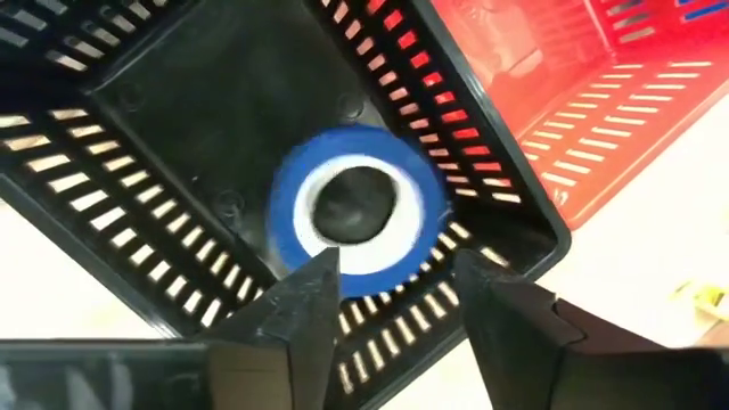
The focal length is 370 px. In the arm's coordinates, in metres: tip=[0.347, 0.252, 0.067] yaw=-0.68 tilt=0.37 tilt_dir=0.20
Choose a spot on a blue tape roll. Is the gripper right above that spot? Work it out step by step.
Blue tape roll: at (354, 211)
Going straight down, the gripper lands at: (372, 252)
Error right in the image: about -0.005 m
Error up in the image: about 0.015 m
Image right, in the arm's axes = (cos(yaw), sin(yaw)) = (cos(-0.68), sin(-0.68)) = (0.778, -0.629)
Image up, in the arm's axes = (-sin(yaw), cos(yaw)) = (0.629, 0.778)
Move = error right * image right + error up * image up = -0.005 * (0.778, -0.629) + 0.015 * (0.629, 0.778) = (0.006, 0.015) m
Goal = tip + move = (0.347, 0.252) + (0.006, 0.015) = (0.353, 0.267) m
Length of the move = sqrt(0.006^2 + 0.015^2) = 0.016 m
Lined up (within 0.02 m)? 0.016 < 0.02, so yes
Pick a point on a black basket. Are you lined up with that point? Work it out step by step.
Black basket: at (172, 137)
Going straight down, the gripper lands at: (372, 252)
Error right in the image: about -0.074 m
Error up in the image: about 0.044 m
Image right, in the arm's axes = (cos(yaw), sin(yaw)) = (cos(-0.68), sin(-0.68)) = (0.778, -0.629)
Image up, in the arm's axes = (-sin(yaw), cos(yaw)) = (0.629, 0.778)
Move = error right * image right + error up * image up = -0.074 * (0.778, -0.629) + 0.044 * (0.629, 0.778) = (-0.030, 0.081) m
Goal = tip + move = (0.347, 0.252) + (-0.030, 0.081) = (0.317, 0.333) m
Length of the move = sqrt((-0.030)^2 + 0.081^2) = 0.086 m
Lined up (within 0.02 m)? 0.086 >= 0.02, so no
